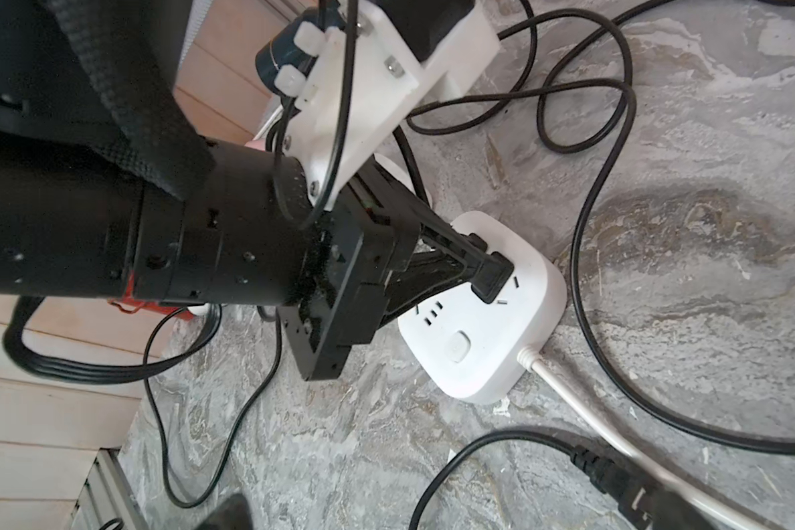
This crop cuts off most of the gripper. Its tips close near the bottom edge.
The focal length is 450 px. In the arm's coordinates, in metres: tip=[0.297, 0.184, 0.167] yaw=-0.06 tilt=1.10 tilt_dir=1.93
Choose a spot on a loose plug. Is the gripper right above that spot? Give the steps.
Loose plug: at (607, 479)
Going straight down, the gripper lands at: (671, 523)
Offset right in the image ≈ -0.019 m
Offset up in the image ≈ 0.016 m
Image right, in the arm's axes = (cos(yaw), sin(yaw)) = (cos(-0.06), sin(-0.06)) = (0.998, -0.060)
Image up, in the arm's axes = (-sin(yaw), cos(yaw)) = (0.060, 0.998)
Move = offset right × image right + offset up × image up = -0.019 × (0.998, -0.060) + 0.016 × (0.060, 0.998) = (-0.018, 0.017) m
New position = tip + move = (0.297, 0.184) + (-0.018, 0.017) = (0.279, 0.201) m
Distance to move = √((-0.018)² + 0.017²) = 0.025 m
Lined up (within 0.02 m)? 0.025 ≥ 0.02, so no
